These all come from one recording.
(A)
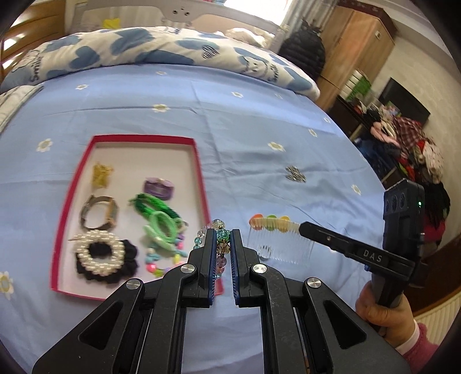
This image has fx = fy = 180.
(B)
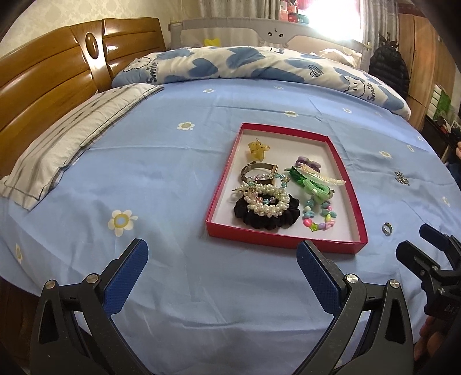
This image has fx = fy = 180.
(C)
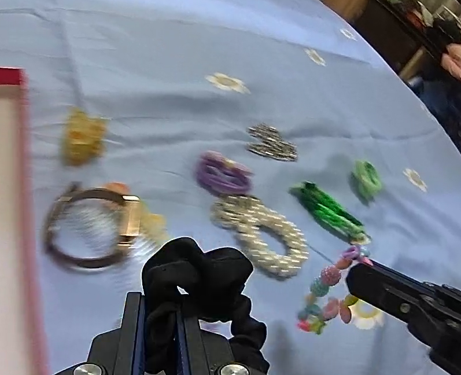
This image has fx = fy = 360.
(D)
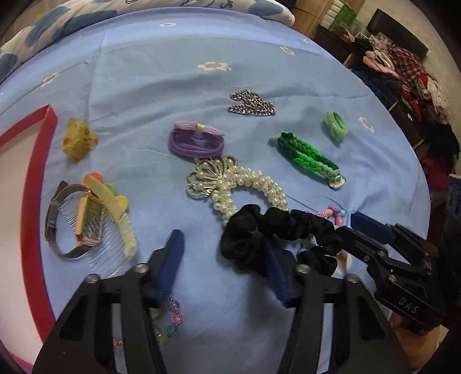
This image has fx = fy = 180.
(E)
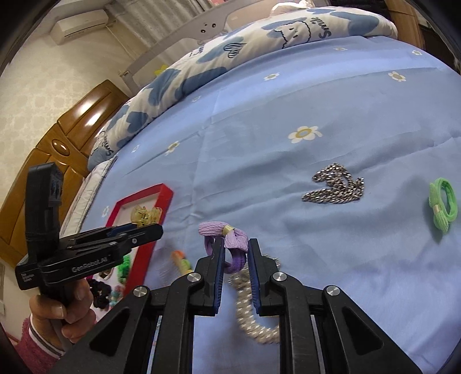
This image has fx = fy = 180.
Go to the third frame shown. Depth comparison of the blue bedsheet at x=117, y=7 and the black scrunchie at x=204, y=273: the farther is the blue bedsheet.
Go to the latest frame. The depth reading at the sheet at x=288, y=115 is 270 millimeters.
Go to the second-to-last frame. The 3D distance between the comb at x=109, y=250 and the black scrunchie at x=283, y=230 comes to 120 millimeters.
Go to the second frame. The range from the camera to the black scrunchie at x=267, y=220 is 213 millimeters.
